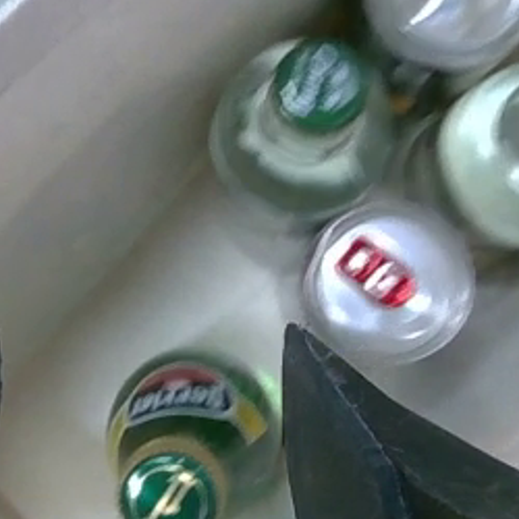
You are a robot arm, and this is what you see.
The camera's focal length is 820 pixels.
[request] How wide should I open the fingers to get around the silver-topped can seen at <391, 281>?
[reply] 0.053 metres
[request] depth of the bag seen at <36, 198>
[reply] 0.250 metres
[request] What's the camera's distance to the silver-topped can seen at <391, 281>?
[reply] 0.260 metres
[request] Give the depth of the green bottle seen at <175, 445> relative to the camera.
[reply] 0.215 metres
